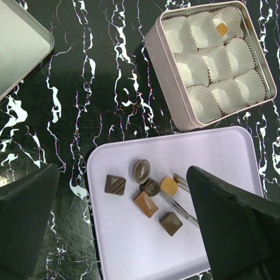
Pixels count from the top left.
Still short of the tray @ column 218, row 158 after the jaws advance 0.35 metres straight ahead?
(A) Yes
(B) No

B

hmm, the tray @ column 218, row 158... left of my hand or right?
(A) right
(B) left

A

